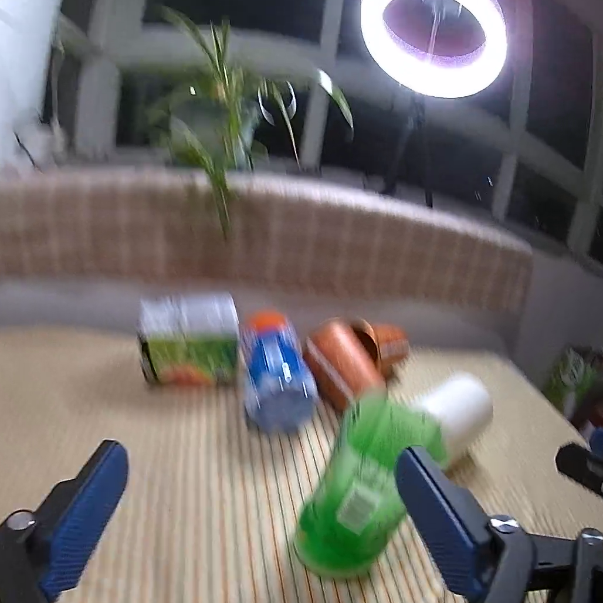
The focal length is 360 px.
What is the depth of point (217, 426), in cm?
32.7
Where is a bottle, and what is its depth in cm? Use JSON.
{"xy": [281, 397], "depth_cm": 29.9}
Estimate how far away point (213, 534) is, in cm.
22.9
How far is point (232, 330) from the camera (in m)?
0.338
